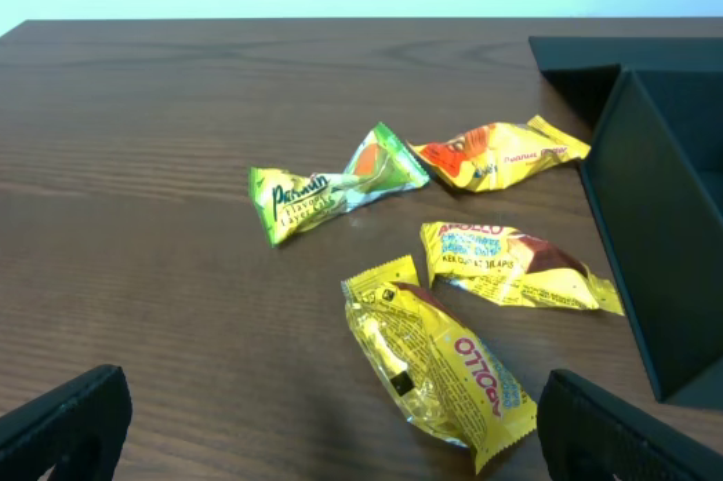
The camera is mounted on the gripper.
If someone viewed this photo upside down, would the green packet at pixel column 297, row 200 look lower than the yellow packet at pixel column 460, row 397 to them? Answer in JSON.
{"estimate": "yes"}

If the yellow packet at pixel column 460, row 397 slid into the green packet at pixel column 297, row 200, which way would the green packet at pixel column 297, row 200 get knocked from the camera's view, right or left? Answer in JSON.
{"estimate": "left"}

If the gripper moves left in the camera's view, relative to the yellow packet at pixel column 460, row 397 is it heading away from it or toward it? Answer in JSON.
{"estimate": "away from it"}

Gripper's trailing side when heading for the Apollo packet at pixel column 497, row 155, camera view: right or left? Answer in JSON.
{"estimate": "left"}

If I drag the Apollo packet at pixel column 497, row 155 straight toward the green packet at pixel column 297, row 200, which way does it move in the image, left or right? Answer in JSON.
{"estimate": "left"}

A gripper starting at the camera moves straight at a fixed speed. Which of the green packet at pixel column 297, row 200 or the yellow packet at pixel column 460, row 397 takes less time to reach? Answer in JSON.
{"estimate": "the yellow packet"}

